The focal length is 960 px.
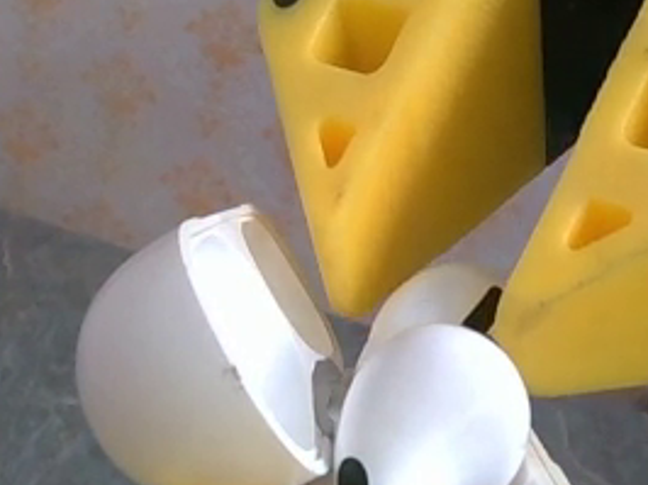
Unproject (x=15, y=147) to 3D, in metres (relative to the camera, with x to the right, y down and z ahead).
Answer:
(-0.236, -0.074, 0.763)

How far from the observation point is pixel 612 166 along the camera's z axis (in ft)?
0.307

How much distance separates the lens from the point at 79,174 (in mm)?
762

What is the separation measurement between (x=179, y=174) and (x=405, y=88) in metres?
0.646

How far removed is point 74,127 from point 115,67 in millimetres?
63

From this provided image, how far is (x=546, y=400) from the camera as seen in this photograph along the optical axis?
671mm

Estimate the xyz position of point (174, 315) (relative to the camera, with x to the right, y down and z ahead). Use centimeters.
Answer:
(-1.0, 0.5, 6.5)

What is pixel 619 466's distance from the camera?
2.056 feet

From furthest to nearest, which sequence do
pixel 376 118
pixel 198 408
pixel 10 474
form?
pixel 10 474, pixel 376 118, pixel 198 408

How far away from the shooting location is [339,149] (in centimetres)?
11.2

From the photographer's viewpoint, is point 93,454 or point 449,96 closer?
point 449,96

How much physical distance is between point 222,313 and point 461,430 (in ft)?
0.063

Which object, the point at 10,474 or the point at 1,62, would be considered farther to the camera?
the point at 1,62

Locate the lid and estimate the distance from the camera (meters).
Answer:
(200, 364), 0.063 meters

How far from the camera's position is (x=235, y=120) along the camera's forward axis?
0.713 metres

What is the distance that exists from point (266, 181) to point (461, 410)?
0.664 meters

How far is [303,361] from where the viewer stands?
74mm

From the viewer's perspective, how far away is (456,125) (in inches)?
4.82
